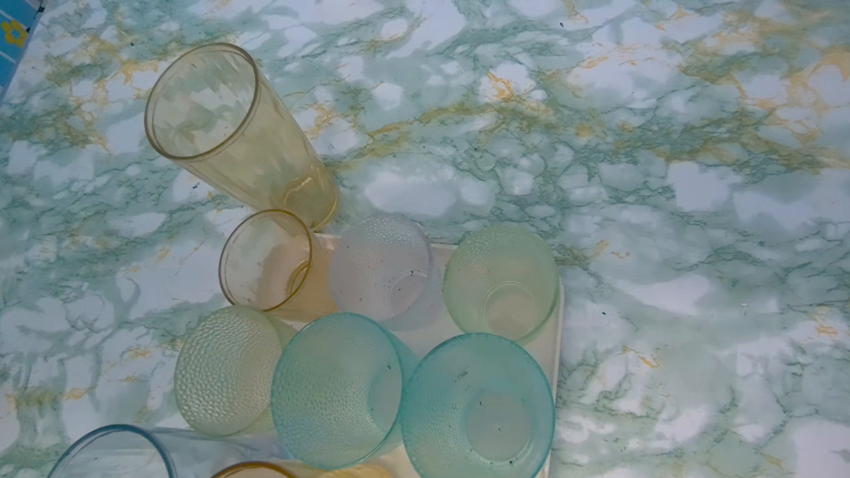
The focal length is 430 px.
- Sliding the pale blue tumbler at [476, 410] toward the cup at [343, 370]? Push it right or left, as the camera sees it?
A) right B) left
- B
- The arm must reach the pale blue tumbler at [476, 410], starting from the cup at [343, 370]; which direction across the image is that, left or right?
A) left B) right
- B
